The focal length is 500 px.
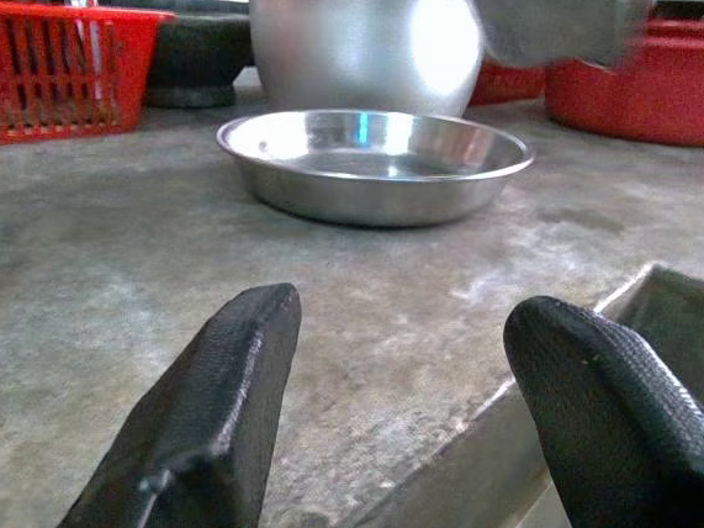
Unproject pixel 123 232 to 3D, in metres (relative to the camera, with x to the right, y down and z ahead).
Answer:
(-0.097, -0.014, 0.217)

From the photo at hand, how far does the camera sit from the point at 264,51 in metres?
0.363

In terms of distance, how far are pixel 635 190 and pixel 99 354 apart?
0.321 m

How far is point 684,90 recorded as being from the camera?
42.5cm

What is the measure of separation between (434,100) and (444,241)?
0.169 meters

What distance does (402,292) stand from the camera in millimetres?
180

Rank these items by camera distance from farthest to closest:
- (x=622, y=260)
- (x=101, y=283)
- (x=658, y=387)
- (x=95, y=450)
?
(x=622, y=260), (x=101, y=283), (x=95, y=450), (x=658, y=387)

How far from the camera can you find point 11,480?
4.06 inches

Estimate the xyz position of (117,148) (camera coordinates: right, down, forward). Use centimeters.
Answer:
(-15.8, -7.8, 34.3)

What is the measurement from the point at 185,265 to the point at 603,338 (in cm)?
15.6

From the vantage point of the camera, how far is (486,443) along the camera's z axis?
0.451 ft

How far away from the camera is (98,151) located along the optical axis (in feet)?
1.094

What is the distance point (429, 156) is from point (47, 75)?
0.253 meters

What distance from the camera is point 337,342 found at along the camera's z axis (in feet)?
0.496

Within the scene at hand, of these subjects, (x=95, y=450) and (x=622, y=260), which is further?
(x=622, y=260)

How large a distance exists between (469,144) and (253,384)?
26.8 cm

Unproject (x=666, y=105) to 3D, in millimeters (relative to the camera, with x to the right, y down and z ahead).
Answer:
(286, -144, 438)

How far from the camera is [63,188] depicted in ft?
0.877

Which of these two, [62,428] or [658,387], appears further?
[62,428]

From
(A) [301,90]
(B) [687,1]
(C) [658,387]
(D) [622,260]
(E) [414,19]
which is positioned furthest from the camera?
(B) [687,1]

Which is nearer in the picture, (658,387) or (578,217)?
(658,387)

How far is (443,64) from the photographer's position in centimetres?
33.8

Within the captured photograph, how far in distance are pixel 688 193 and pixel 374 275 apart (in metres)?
0.255
